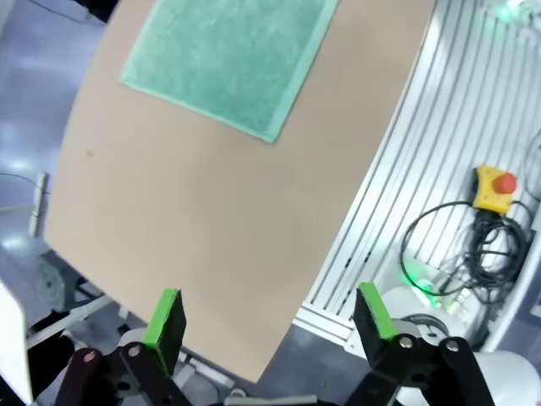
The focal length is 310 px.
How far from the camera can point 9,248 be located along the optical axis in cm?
191.9

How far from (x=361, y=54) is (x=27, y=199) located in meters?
2.38

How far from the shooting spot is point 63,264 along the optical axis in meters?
1.28

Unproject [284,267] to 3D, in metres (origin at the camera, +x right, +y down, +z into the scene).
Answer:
(0.022, 0.102, 0.481)

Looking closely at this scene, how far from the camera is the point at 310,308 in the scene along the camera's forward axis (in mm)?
622

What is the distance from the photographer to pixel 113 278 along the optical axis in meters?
0.56

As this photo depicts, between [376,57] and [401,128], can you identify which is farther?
[401,128]

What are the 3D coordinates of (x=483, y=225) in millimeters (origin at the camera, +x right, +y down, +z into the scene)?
(412, 42, 497)

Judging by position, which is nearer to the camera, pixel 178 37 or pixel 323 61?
pixel 323 61

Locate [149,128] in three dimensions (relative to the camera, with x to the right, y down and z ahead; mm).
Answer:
(-216, -133, 514)

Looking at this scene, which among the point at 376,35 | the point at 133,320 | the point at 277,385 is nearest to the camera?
the point at 376,35

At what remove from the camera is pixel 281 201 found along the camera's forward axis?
1.552 feet

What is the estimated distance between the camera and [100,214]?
55.5 centimetres

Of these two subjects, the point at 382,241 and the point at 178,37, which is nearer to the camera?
the point at 178,37

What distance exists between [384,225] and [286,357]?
1.18 metres

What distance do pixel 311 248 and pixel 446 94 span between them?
410 millimetres

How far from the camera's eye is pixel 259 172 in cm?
47.7

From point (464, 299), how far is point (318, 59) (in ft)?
1.64

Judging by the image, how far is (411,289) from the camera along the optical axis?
53.8 cm

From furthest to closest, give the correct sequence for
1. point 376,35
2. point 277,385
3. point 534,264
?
1. point 277,385
2. point 534,264
3. point 376,35

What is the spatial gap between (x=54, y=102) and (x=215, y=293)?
1964mm

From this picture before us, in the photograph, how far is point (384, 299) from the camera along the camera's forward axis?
557 millimetres

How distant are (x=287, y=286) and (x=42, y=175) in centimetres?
201.9
